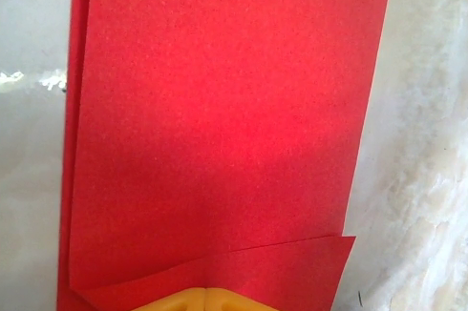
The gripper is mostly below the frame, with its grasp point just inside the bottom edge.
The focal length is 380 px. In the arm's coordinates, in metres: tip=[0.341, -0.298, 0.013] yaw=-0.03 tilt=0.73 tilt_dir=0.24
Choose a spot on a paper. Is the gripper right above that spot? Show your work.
Paper: at (226, 108)
Where the gripper would land: (201, 303)
Offset right in the image ≈ 0.007 m
Offset up in the image ≈ 0.048 m
Image right, in the arm's axes = (cos(yaw), sin(yaw)) = (cos(-0.03), sin(-0.03)) = (1.000, -0.030)
Image up, in the arm's axes = (-sin(yaw), cos(yaw)) = (0.030, 1.000)
Move = offset right × image right + offset up × image up = 0.007 × (1.000, -0.030) + 0.048 × (0.030, 1.000) = (0.008, 0.048) m
Target = tip + move = (0.341, -0.298) + (0.008, 0.048) = (0.349, -0.250) m
Distance to move = √(0.008² + 0.048²) = 0.049 m
Lined up (within 0.02 m)? 0.049 ≥ 0.02, so no
